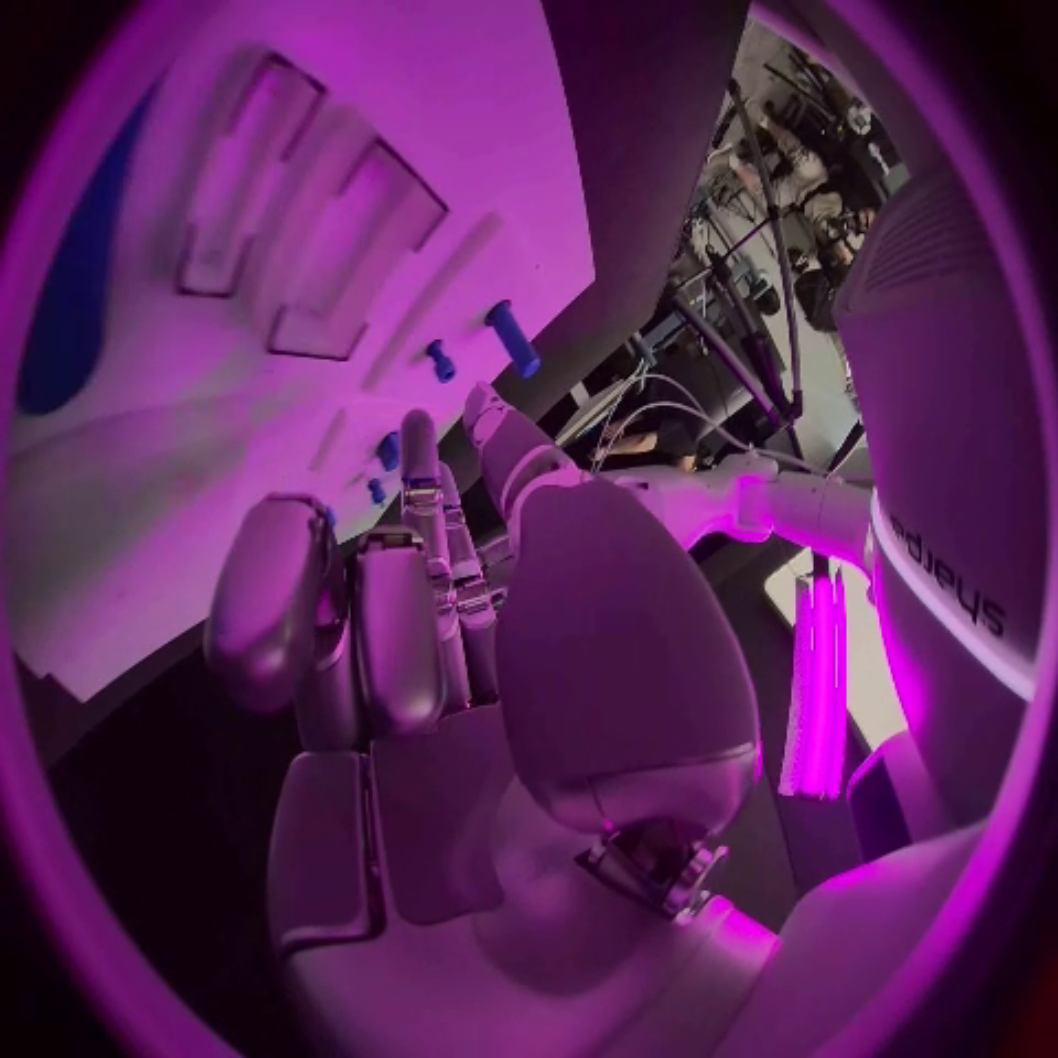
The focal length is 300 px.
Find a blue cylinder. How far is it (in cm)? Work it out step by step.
Position in the image: (519, 351)
Edges: (495, 307), (535, 371)
Span in pixels = sqrt((535 - 495)^2 + (371 - 307)^2) = 75 px
True span ≈ 4.5 cm
Depth = focal length * true span / span in pixels = 300 * 4.5 / 75 = 18.0 cm
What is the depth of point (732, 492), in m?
0.377
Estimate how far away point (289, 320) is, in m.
0.074
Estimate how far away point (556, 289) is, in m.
0.225
